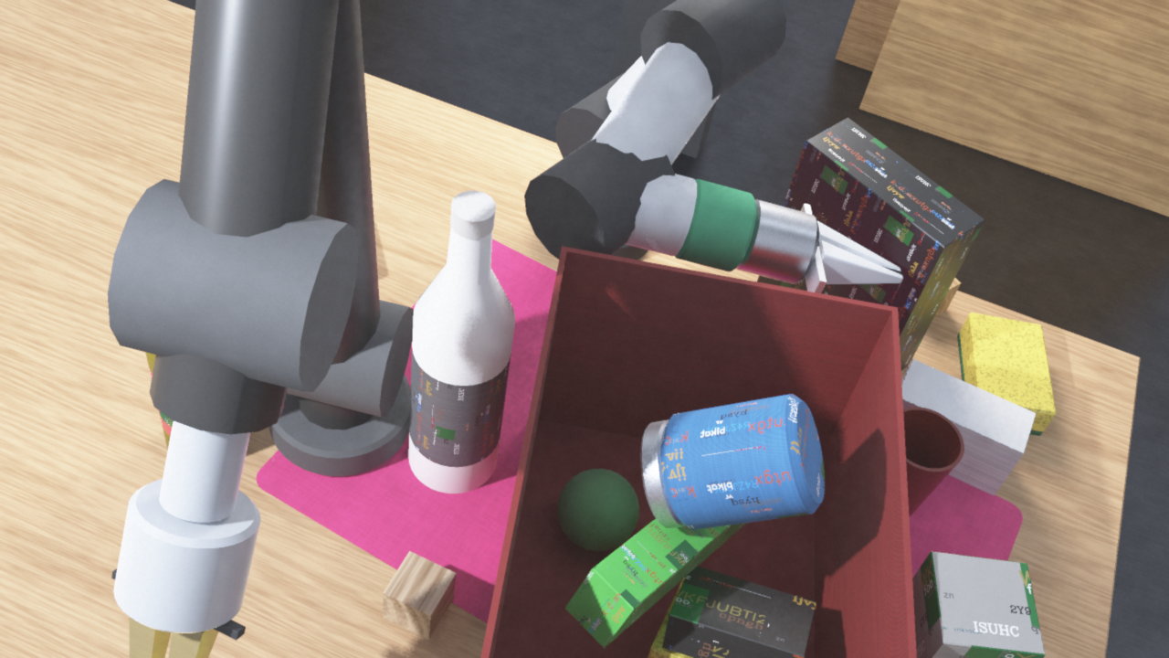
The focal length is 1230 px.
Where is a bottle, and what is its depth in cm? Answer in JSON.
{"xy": [460, 357], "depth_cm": 90.0}
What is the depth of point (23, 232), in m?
1.164
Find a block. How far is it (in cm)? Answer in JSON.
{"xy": [418, 595], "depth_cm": 93.0}
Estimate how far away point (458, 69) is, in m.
2.707
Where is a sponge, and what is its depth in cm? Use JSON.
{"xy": [1008, 364], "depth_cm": 116.7}
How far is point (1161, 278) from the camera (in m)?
2.563
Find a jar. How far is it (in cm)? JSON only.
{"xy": [733, 464], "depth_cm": 80.0}
